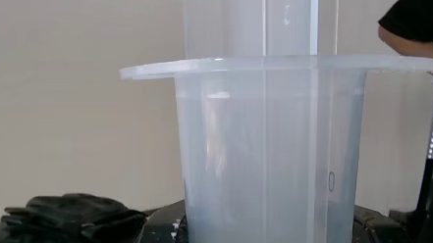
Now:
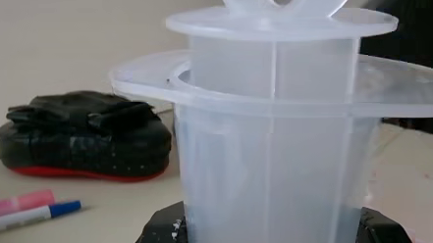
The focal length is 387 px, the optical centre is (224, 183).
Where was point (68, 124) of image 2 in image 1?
[60, 231]
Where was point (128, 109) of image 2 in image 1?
[120, 221]
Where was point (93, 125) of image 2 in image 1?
[85, 236]
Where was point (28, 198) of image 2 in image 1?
out of view
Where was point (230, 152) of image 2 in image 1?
moved
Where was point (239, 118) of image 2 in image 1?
moved
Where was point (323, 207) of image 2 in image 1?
moved
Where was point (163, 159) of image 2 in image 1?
out of view
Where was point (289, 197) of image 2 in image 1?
moved
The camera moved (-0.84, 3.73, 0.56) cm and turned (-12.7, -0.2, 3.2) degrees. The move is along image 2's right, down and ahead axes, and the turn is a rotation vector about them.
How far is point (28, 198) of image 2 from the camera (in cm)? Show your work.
Match in image 1: out of view, so can't triangulate
Depth ≈ 39.7 cm
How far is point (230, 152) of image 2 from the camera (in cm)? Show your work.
Match in image 1: it moved, so can't triangulate
Depth ≈ 6.8 cm
